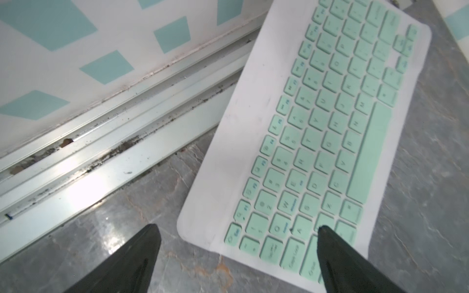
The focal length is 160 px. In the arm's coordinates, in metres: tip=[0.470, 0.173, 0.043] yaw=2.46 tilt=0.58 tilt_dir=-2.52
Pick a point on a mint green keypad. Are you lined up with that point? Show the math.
Mint green keypad: pixel (317, 142)
Where the gripper would land: (230, 218)
Offset right in the image ≈ 0.070 m
Offset up in the image ≈ 0.053 m
Image right, in the arm's axes = (cos(yaw), sin(yaw)) = (cos(2.46), sin(2.46)) = (-0.777, 0.630)
Image up, in the arm's axes = (-sin(yaw), cos(yaw)) = (-0.630, -0.777)
Move = offset right · image right + offset up · image up = 0.070 · (-0.777, 0.630) + 0.053 · (-0.630, -0.777) = (-0.088, 0.003) m
New position = tip + move = (0.470, 0.173) + (-0.088, 0.003) = (0.382, 0.176) m
Length of the move = √((-0.088)² + 0.003²) = 0.088 m
Lined up (within 0.02 m)? 0.088 ≥ 0.02, so no
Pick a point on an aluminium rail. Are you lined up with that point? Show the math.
Aluminium rail: pixel (102, 142)
Where the gripper would land: (230, 218)
Offset right in the image ≈ -0.104 m
Offset up in the image ≈ 0.055 m
Image right, in the arm's axes = (cos(yaw), sin(yaw)) = (cos(2.46), sin(2.46)) = (-0.777, 0.630)
Image up, in the arm's axes = (-sin(yaw), cos(yaw)) = (-0.630, -0.777)
Move = offset right · image right + offset up · image up = -0.104 · (-0.777, 0.630) + 0.055 · (-0.630, -0.777) = (0.046, -0.108) m
New position = tip + move = (0.470, 0.173) + (0.046, -0.108) = (0.516, 0.065) m
Length of the move = √(0.046² + (-0.108)²) = 0.117 m
Lined up (within 0.02 m)? 0.117 ≥ 0.02, so no
